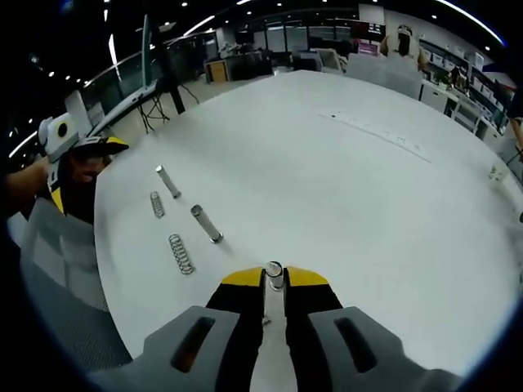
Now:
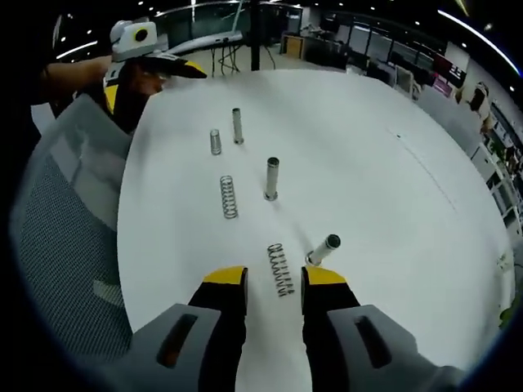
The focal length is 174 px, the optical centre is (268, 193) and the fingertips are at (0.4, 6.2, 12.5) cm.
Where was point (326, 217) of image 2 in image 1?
[281, 237]
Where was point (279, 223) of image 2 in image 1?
[232, 262]
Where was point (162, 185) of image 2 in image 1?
[128, 262]
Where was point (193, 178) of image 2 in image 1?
[149, 247]
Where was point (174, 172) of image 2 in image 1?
[133, 246]
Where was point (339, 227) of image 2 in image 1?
[295, 241]
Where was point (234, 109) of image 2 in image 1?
[158, 171]
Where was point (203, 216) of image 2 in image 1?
[167, 279]
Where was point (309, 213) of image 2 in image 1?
[259, 240]
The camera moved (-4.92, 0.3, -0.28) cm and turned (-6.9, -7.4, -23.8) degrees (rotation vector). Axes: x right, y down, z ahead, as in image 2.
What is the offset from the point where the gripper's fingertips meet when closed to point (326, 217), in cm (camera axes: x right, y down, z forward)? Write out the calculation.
Match in image 1: (281, 237)
Lens distortion: too large to triangulate
Depth ≈ 19.2 cm
Right of the camera ≈ 6.7 cm
Down from the camera ≈ 2.8 cm
Offset = (right, down, depth) − fingertips = (6.7, 2.8, 19.2) − (0.4, 6.2, 12.5) = (6.3, -3.4, 6.7) cm
If I closed now, would that point be between the fingertips? no
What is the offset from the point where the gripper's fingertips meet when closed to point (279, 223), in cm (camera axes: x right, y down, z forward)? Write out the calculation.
Match in image 1: (232, 262)
Lens distortion: too large to triangulate
Depth ≈ 18.6 cm
Right of the camera = (x − centre x) × depth / focal length = (279 − 268) × 18.6 / 174 = 1.2 cm
Down from the camera = (y − centre y) × depth / focal length = (223 − 193) × 18.6 / 174 = 3.2 cm
Offset = (right, down, depth) − fingertips = (1.2, 3.2, 18.6) − (0.4, 6.2, 12.5) = (0.8, -3.0, 6.1) cm
If I closed now, would that point be between the fingertips? no
